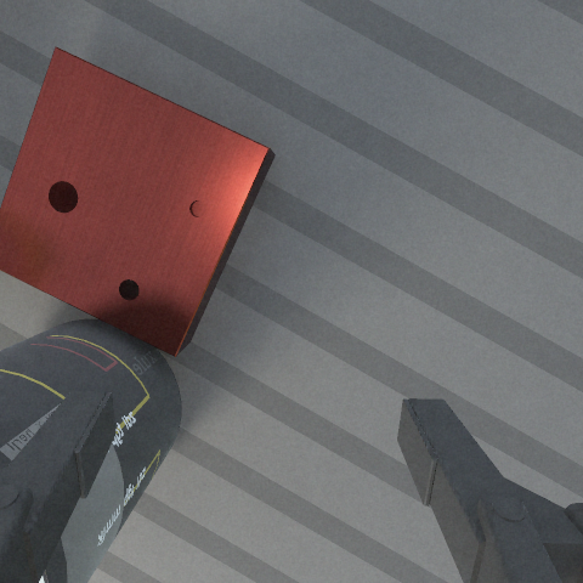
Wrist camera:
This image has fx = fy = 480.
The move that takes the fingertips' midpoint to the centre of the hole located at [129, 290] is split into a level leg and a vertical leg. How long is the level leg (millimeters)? 58
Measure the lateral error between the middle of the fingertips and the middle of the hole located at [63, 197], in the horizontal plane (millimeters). 94
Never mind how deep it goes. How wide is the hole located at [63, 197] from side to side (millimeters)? 11
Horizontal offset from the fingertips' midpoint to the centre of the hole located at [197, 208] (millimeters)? 55
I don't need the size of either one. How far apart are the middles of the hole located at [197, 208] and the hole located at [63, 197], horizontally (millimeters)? 50
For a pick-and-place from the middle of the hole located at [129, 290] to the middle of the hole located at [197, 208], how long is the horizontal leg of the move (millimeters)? 40
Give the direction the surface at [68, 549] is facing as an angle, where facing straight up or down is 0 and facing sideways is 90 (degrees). 90
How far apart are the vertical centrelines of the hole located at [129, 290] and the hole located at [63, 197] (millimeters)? 41
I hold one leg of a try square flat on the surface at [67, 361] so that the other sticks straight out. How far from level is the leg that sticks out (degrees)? 0
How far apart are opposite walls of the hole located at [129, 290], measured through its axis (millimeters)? 8
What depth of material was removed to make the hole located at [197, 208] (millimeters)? 3
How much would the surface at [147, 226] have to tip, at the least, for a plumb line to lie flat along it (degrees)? 90
